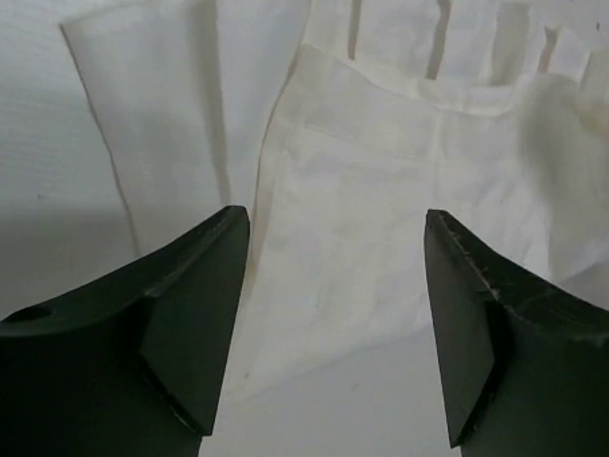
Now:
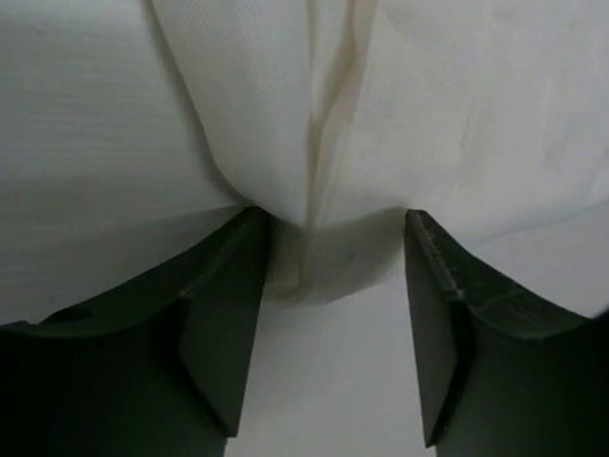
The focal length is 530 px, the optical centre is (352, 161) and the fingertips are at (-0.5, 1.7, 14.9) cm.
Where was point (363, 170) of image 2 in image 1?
[256, 323]
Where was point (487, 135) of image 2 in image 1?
[334, 300]
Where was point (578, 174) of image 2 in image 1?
[403, 317]
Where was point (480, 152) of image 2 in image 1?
[330, 311]
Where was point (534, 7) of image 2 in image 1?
[362, 222]
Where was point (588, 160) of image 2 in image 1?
[409, 308]
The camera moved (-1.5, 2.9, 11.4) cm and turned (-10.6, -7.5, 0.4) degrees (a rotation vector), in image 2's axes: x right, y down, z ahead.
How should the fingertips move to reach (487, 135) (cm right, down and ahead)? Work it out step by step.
In image 1: (334, 300)
Lens distortion: small
With the camera's turn undone = (334, 300) rotated by (10.6, 7.5, -0.4) degrees = (404, 199)
Parallax in x = 404 - 487 = -83 px
Pixels from centre = 404 - 352 = 52 px
Depth = (focal length · move right - pixels from centre · move ahead) / parallax = (530 · (-1.5) - 52 · 11.4) / (-83) = (-795 - 592.8) / (-83) = -1387.8 / (-83) = 16.7 cm
Right of the camera = (x - centre x) · depth / focal length = (487 - 352) · 16.7 / 530 = 4.3 cm
Down from the camera = (y - centre y) · depth / focal length = (135 - 161) · 16.7 / 530 = -0.8 cm
From the fingertips = (right, down, depth) - fingertips = (4.3, -0.8, 16.7) - (-0.5, 1.7, 14.9) = (4.8, -2.5, 1.8) cm
Would the fingertips close on that exact spot? no
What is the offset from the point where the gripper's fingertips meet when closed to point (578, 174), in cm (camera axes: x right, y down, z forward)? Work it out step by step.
In image 1: (403, 317)
Lens distortion: small
With the camera's turn undone = (403, 317) rotated by (10.6, 7.5, -0.4) degrees = (472, 216)
Parallax in x = 472 - 578 = -106 px
Pixels from centre = 472 - 352 = 120 px
Depth = (focal length · move right - pixels from centre · move ahead) / parallax = (530 · (-1.5) - 120 · 11.4) / (-106) = (-795 - 1368) / (-106) = -2163 / (-106) = 20.4 cm
Right of the camera = (x - centre x) · depth / focal length = (578 - 352) · 20.4 / 530 = 8.7 cm
Down from the camera = (y - centre y) · depth / focal length = (174 - 161) · 20.4 / 530 = 0.5 cm
From the fingertips = (right, down, depth) - fingertips = (8.7, 0.5, 20.4) - (-0.5, 1.7, 14.9) = (9.2, -1.2, 5.5) cm
Would the fingertips close on that exact spot? no
